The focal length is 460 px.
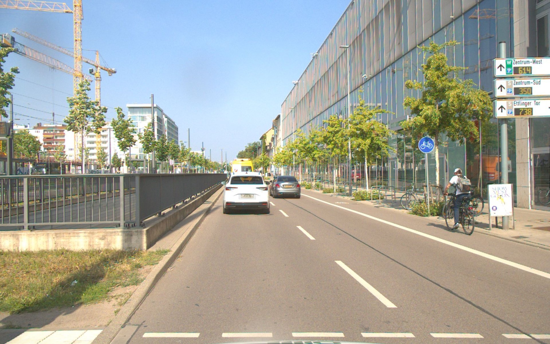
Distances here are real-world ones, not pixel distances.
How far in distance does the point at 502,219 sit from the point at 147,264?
1267 cm

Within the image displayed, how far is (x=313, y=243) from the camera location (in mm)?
11194

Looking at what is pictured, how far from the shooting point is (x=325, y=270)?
26.3 feet

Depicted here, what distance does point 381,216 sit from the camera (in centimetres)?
1864

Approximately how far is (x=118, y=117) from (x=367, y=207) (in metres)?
22.2

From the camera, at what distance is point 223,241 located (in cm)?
1156

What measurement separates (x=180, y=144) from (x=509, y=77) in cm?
6740

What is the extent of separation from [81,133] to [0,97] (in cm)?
1063

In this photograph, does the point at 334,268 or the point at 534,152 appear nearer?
the point at 334,268

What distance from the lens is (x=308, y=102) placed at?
72014 millimetres

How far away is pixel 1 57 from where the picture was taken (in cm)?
1637

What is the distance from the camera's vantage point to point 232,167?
3705 centimetres

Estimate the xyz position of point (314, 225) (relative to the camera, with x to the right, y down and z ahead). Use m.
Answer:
(1.15, 1.77, 15.30)

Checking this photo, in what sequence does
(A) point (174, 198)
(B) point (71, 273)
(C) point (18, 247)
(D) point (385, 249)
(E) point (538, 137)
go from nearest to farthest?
(B) point (71, 273) → (C) point (18, 247) → (D) point (385, 249) → (A) point (174, 198) → (E) point (538, 137)

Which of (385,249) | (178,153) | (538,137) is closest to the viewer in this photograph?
(385,249)

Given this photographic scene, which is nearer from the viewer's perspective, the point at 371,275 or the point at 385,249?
the point at 371,275

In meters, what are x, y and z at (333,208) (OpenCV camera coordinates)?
(2.71, 1.86, 23.06)

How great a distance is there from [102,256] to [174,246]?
1.55m

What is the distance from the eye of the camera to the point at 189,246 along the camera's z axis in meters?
10.6

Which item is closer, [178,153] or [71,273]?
[71,273]

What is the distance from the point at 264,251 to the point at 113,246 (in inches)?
122

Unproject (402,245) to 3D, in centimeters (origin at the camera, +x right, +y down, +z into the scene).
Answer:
(297, 176, 1112)

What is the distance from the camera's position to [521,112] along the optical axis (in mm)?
15305
